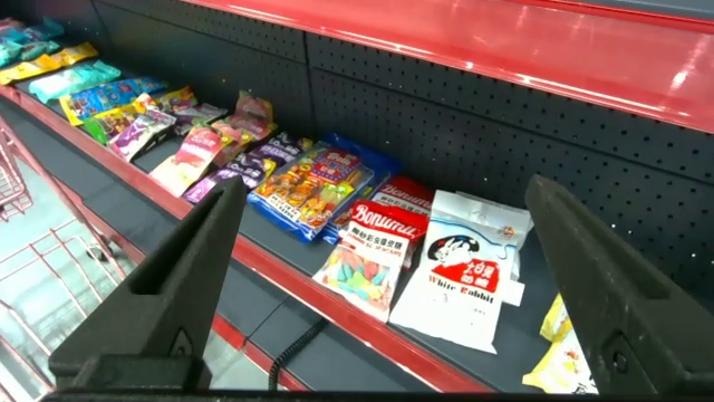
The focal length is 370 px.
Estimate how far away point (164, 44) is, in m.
0.960
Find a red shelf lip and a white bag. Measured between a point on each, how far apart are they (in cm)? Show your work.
Red shelf lip: pixel (405, 353), depth ≈ 49.5 cm
White bag: pixel (447, 306), depth ≈ 49.5 cm
Gap across the image ≈ 8.5 cm
Depth gap = 49.5 - 49.5 = 0.0 cm
Distance = √(gap across the image² + depth gap²) = √(8.5² + 0.0²) = 8.5 cm
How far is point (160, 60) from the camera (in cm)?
102.6
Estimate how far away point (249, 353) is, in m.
0.926
